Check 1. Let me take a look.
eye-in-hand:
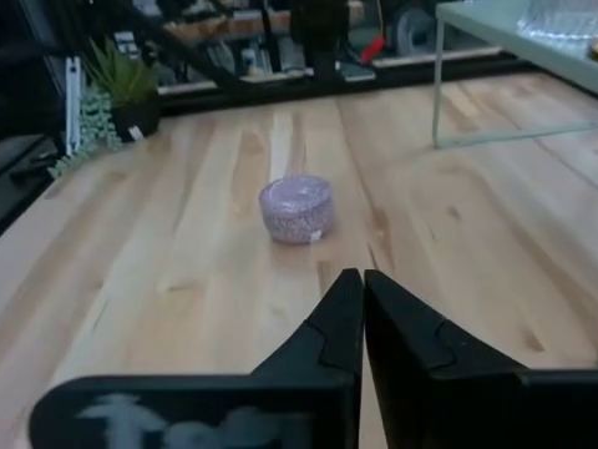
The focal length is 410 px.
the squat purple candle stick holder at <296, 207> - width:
2.4 in.
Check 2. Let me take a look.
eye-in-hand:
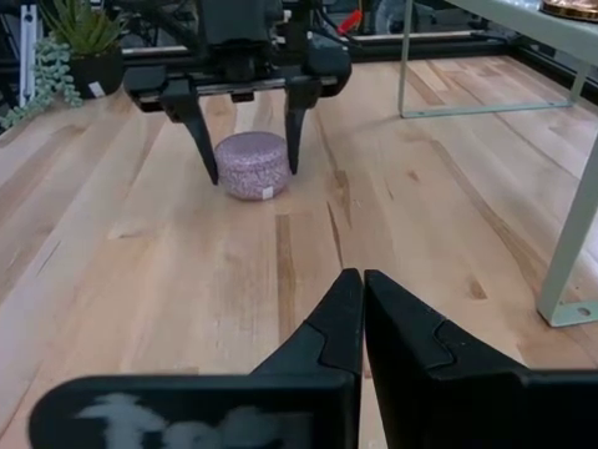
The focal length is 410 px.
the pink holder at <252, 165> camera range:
12.8 in.
